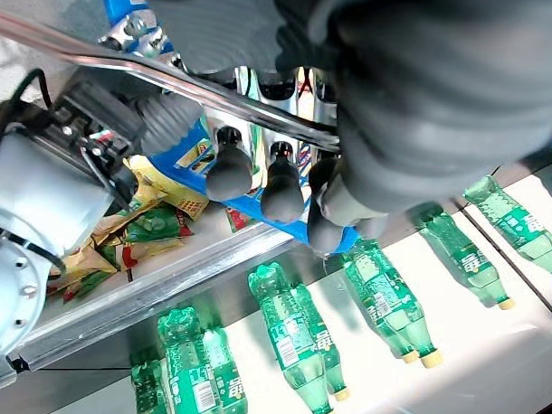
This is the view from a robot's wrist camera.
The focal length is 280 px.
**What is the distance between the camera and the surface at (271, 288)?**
40.5 cm.

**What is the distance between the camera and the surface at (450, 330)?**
54.8 cm.

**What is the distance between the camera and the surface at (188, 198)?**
64.8 cm.

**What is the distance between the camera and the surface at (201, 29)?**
7.5 cm.

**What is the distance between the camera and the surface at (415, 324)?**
37.7 cm.

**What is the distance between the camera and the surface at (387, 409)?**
49.2 cm.

